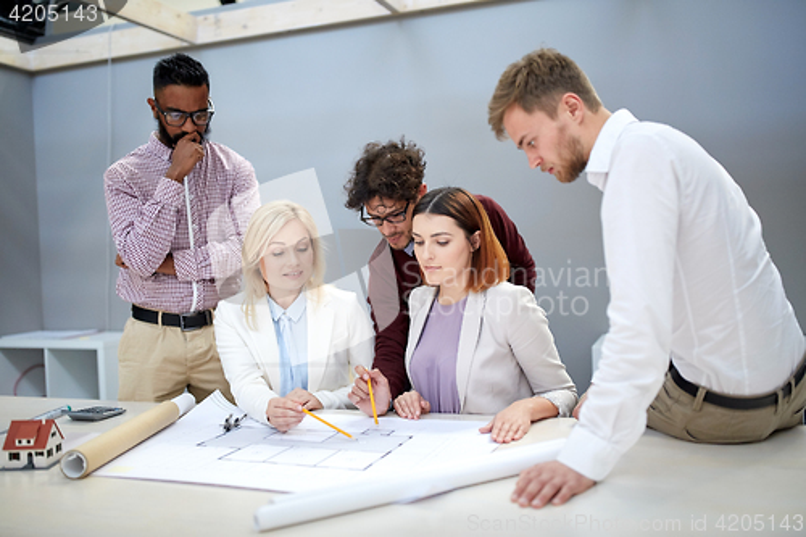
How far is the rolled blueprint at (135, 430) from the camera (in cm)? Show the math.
Opposite edges: (61, 471), (195, 402)
Real size ~ 30.9 cm
Size in pixels = sqrt((195 - 61)**2 + (471 - 402)**2) = 151 px
Focal length ~ 600 px
Distance from the camera = focal length * real size / size in pixels = 600 * 30.9 / 151 = 122.8 cm
